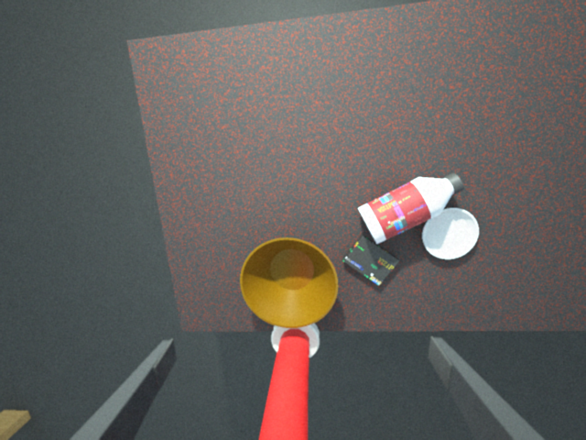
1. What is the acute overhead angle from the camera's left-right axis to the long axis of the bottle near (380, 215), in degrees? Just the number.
29
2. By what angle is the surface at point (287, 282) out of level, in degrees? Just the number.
0
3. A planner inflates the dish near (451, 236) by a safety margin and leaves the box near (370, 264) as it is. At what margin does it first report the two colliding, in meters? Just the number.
0.046
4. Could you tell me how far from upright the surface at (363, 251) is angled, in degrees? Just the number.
90
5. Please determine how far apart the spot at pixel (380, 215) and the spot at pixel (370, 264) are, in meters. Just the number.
0.104
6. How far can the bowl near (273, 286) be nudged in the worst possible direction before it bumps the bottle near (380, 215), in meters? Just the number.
0.074
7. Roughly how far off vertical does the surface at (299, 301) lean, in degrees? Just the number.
34
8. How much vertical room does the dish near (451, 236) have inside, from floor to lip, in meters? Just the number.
0.012
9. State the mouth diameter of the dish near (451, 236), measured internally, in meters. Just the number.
0.080
